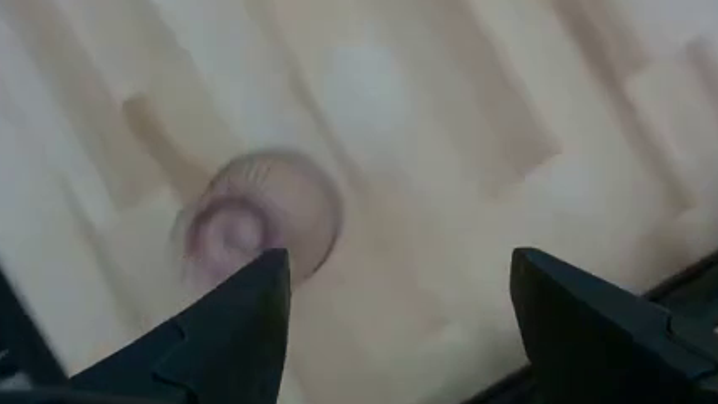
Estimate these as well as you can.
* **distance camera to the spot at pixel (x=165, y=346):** 0.068 m
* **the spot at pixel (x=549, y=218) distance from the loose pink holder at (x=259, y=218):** 0.143 m
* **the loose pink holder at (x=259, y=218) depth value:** 0.273 m
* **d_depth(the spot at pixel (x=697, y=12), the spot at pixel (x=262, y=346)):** 0.175 m
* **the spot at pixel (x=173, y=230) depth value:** 0.277 m
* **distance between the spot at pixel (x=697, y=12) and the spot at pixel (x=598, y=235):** 0.118 m
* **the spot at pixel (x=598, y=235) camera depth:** 0.268 m
